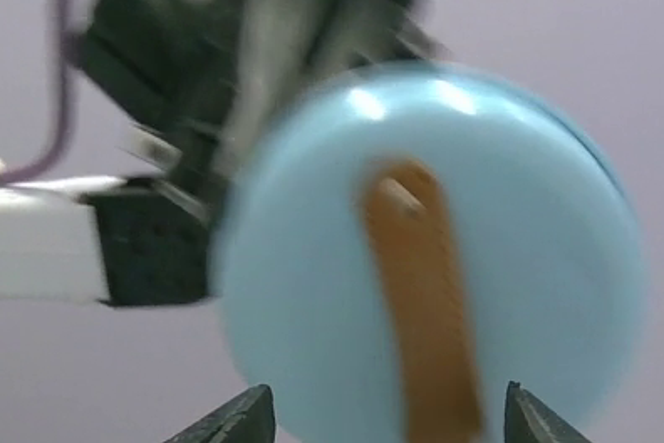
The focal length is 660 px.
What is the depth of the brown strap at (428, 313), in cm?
15.6
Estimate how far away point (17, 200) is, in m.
0.306
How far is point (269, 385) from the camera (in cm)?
16.8
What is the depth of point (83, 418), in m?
0.714
